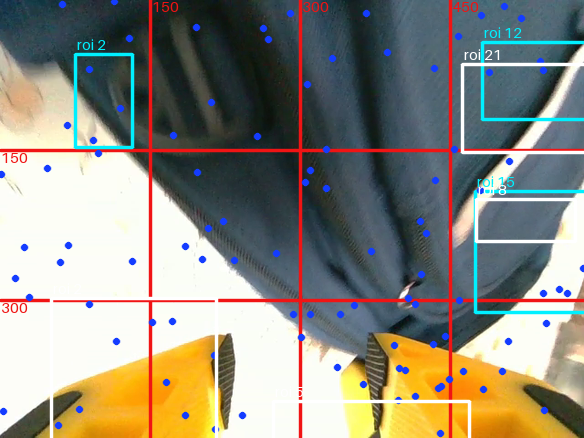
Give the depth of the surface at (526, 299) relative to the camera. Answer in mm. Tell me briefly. Its depth is about 509 mm.
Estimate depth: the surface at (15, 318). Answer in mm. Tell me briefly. 135 mm, roughly.
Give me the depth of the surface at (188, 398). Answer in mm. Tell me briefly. Roughly 62 mm.
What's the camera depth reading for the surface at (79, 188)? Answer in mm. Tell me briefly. That's 142 mm.
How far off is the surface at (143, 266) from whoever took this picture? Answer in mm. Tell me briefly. 163 mm from the camera.
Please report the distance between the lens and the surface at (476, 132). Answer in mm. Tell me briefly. 130 mm or so.
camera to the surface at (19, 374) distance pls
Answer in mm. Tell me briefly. The depth is 139 mm.
